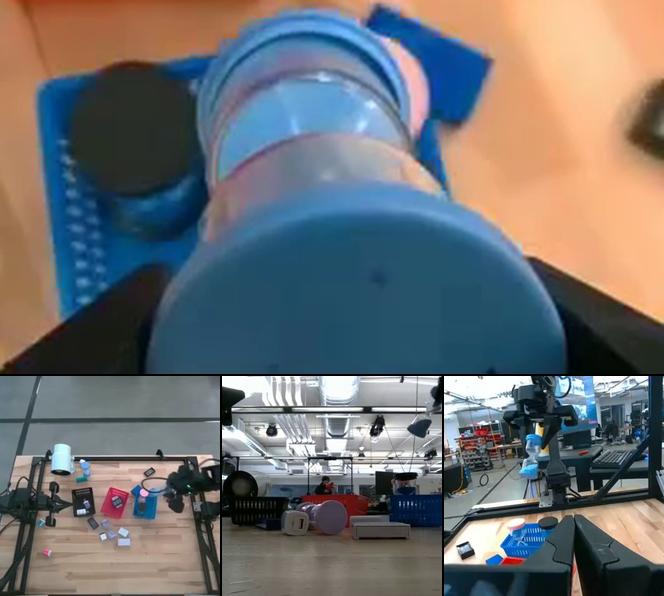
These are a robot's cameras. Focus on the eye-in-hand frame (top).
Prompt: Tell me: the spot at [59, 243] or the spot at [422, 334], which is nearer the camera?
Response: The spot at [422, 334].

Prompt: Please tell me whether the spot at [173, 172] or the blue round cap at [351, 347] is farther from the camera.
Response: The spot at [173, 172].

Prompt: Would the spot at [178, 336] be farther from the viewpoint than the spot at [95, 234]? Return a boolean.
Response: False

Prompt: Estimate, in the real 3D scene, the distance from the blue round cap at [351, 347] to the spot at [422, 334].
Response: 0.007 metres.

Prompt: How far is the spot at [591, 362] from where the picture was taken?
Response: 0.081 metres.

Prompt: Could you estimate how far the spot at [75, 110] is from the camera?
Response: 0.270 metres.

Prompt: How far is the spot at [75, 110] away from the spot at [178, 336]?
Response: 0.207 metres.

